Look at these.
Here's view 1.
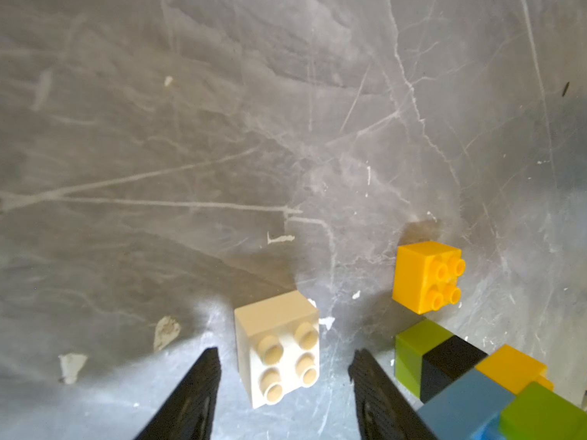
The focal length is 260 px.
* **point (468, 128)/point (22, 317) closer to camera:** Point (22, 317)
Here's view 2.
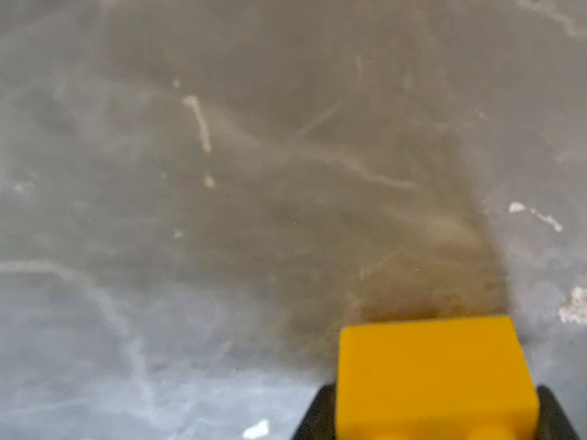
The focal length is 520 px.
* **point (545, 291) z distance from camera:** 3.8 inches
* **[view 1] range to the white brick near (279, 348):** 3.9 inches
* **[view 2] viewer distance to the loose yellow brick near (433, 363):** 3.6 inches
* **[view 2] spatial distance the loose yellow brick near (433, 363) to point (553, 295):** 1.1 inches
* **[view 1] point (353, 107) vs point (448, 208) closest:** Point (353, 107)
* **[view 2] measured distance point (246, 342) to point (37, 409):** 1.5 inches
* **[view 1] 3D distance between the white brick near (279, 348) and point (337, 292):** 1.9 inches
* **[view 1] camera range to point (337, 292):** 5.4 inches
